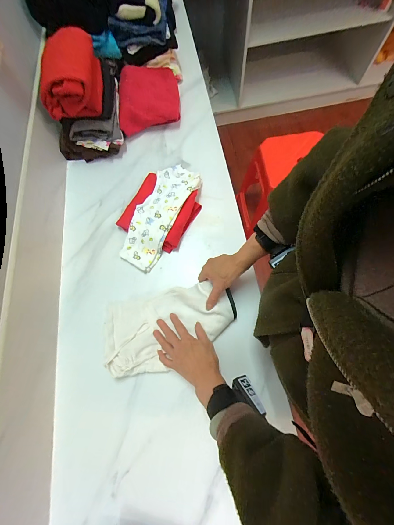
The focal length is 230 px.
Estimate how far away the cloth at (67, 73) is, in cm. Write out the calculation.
Edges: (71, 26), (71, 118)
Real span ≈ 24.6 cm
Apparent span = 118 - 26 = 92 px
Depth = focal length * real span / apparent span = 230 * 24.6 / 92 = 61.5 cm
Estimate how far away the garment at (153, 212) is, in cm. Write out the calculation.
Edges: (189, 170), (128, 262)
Real span ≈ 29.0 cm
Apparent span = sqrt((189 - 128)^2 + (262 - 170)^2) = 110 px
Depth = focal length * real span / apparent span = 230 * 29.0 / 110 = 60.6 cm
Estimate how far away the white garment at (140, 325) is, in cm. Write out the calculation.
Edges: (105, 347), (236, 311)
Real span ≈ 29.6 cm
Apparent span = sqrt((236 - 105)^2 + (347 - 311)^2) = 136 px
Depth = focal length * real span / apparent span = 230 * 29.6 / 136 = 50.1 cm
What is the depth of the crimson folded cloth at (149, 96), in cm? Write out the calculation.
Edges: (129, 65), (129, 137)
Real span ≈ 22.9 cm
Apparent span = 137 - 65 = 72 px
Depth = focal length * real span / apparent span = 230 * 22.9 / 72 = 73.2 cm
